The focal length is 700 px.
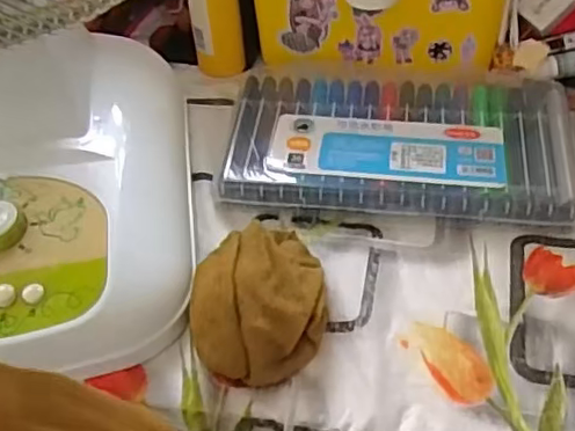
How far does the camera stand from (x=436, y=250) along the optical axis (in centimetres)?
50.5

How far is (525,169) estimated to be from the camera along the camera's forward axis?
517mm

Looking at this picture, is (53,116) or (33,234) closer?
(33,234)

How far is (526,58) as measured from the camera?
23.51 inches

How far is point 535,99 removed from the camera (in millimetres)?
574

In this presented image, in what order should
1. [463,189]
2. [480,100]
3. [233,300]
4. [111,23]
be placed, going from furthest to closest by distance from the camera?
[111,23], [480,100], [463,189], [233,300]

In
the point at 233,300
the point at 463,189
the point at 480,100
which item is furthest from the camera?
the point at 480,100

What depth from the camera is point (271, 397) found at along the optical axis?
437 millimetres

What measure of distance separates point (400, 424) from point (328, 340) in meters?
0.071

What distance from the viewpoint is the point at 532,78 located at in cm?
59.9

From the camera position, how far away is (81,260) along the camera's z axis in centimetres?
46.3

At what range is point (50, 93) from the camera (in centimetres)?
53.0

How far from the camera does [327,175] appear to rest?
523mm

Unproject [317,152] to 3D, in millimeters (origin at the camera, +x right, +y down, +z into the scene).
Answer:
(23, -49, 540)

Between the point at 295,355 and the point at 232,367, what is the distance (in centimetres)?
4.2

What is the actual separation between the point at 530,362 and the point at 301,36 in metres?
0.337

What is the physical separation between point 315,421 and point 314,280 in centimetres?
8.9

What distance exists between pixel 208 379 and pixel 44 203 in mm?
171

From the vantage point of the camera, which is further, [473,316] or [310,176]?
[310,176]

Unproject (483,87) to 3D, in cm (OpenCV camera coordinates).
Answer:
(16.7, -10.9, 59.0)

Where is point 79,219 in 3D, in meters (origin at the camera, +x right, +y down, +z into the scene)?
(-0.144, 0.003, 0.482)

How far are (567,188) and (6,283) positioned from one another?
394mm

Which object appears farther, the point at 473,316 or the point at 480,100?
the point at 480,100
